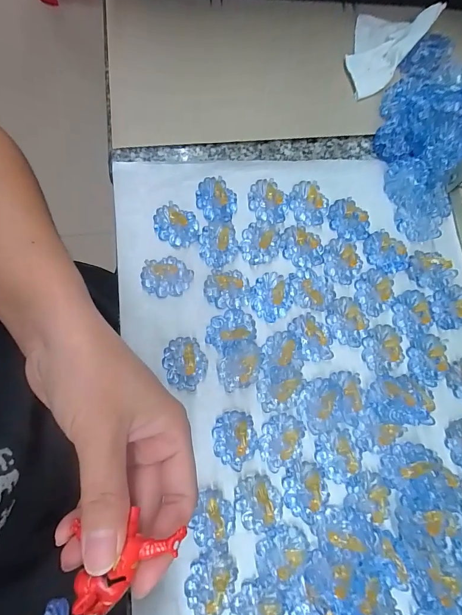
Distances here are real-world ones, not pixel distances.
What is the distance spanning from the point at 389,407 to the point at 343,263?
11.3 cm

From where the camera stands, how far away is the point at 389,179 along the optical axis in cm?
28.1

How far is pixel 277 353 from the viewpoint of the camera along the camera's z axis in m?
0.242

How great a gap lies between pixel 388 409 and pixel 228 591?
16.0cm

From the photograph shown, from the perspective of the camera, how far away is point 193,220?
0.861 feet

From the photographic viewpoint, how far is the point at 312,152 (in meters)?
0.283

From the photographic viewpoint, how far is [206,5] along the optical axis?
305 millimetres

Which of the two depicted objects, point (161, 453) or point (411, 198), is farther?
point (411, 198)

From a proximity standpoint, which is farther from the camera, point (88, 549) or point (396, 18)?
point (396, 18)

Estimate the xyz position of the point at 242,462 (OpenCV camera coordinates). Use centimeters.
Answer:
(0.8, 10.8, 23.0)

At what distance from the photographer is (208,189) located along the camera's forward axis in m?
0.268

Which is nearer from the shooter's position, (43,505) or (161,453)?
(161,453)

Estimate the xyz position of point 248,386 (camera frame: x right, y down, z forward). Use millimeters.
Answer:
(13, 57, 241)

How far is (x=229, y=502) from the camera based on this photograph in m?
0.224

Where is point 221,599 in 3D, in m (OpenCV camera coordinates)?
(-0.006, 0.185, 0.207)

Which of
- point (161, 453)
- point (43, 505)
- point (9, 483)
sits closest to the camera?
point (161, 453)

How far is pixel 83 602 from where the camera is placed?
0.125m

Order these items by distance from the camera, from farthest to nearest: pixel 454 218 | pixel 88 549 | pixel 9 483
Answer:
pixel 454 218 > pixel 9 483 > pixel 88 549

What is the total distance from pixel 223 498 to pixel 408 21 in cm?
42.4

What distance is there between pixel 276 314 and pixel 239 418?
8.1cm

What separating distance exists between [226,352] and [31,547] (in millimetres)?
218

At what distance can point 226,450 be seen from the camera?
0.229 metres
